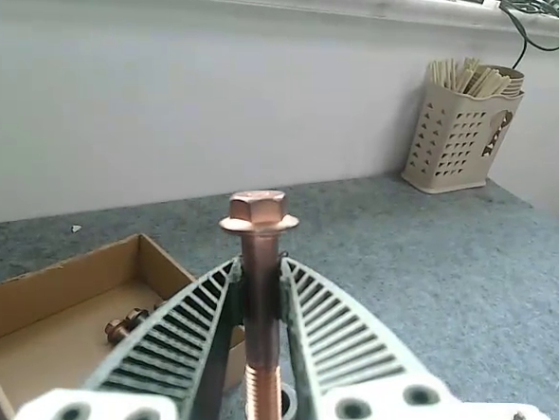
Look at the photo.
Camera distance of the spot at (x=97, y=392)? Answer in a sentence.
The camera sees the spot at (x=97, y=392) at a depth of 0.079 meters.
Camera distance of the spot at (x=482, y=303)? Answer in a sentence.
The camera sees the spot at (x=482, y=303) at a depth of 0.466 meters.
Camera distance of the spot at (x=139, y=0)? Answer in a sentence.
The camera sees the spot at (x=139, y=0) at a depth of 0.405 meters.
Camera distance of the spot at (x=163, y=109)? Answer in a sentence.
The camera sees the spot at (x=163, y=109) at a depth of 0.475 meters.
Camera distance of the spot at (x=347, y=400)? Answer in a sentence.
The camera sees the spot at (x=347, y=400) at a depth of 0.078 meters.
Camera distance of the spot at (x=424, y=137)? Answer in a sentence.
The camera sees the spot at (x=424, y=137) at a depth of 0.694 meters.
